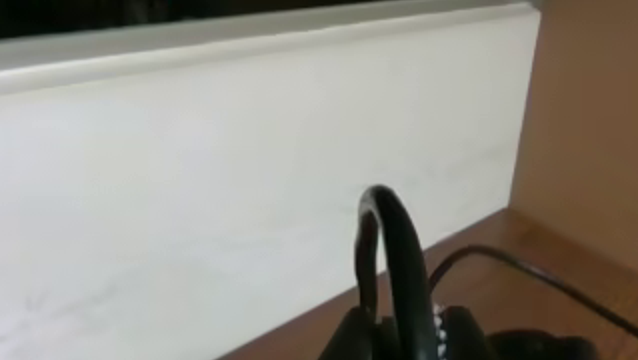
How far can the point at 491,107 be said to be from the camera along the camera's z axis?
985 millimetres

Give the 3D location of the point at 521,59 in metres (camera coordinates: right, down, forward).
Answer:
(0.322, -0.192, 0.995)

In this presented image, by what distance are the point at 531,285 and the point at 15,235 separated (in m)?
0.675

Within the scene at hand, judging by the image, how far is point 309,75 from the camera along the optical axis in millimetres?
705

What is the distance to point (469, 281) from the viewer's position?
0.940 meters

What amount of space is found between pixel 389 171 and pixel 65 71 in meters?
0.450

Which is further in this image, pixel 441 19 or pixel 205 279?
pixel 441 19

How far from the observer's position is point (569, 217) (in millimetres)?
1049

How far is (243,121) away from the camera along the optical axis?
671 mm

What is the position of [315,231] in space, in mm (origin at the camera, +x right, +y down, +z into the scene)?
(-2, 61, 811)

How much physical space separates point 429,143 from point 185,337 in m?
0.404

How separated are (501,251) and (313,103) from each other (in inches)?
17.86

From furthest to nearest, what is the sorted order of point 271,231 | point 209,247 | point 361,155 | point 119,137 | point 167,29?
point 361,155 > point 271,231 > point 209,247 > point 167,29 > point 119,137

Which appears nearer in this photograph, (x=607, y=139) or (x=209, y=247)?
(x=209, y=247)

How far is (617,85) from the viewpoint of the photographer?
0.918 meters

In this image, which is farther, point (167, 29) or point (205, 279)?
point (205, 279)

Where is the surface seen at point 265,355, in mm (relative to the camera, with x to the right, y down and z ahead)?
(-59, 200, 791)

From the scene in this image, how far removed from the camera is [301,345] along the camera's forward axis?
80.7cm

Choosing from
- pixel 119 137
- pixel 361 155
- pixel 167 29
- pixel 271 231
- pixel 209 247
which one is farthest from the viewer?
pixel 361 155

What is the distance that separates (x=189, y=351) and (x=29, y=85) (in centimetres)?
35.2

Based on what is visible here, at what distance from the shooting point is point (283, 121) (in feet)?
2.317

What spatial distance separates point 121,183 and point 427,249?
0.534 meters

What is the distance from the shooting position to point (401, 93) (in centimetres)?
82.3
